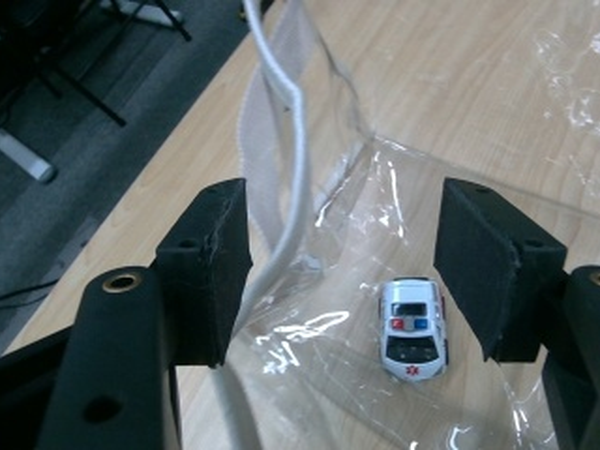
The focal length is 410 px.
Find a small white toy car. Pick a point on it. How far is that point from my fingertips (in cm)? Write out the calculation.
Where the fingertips would meet: at (338, 207), depth ≈ 10.8 cm
Small white toy car: at (413, 351), depth ≈ 24.2 cm
Ahead = object depth − fingertip depth = 24.2 − 10.8 = 13.4 cm
Right of the fingertips ≈ 5.0 cm
Down from the fingertips ≈ 8.0 cm
Straight-line distance = √(ahead² + right² + down²) = √(13.4² + 5.0² + 8.0²) = 16.4 cm
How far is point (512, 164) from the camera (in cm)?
30.4
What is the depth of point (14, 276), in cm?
127.1
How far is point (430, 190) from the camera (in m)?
0.314
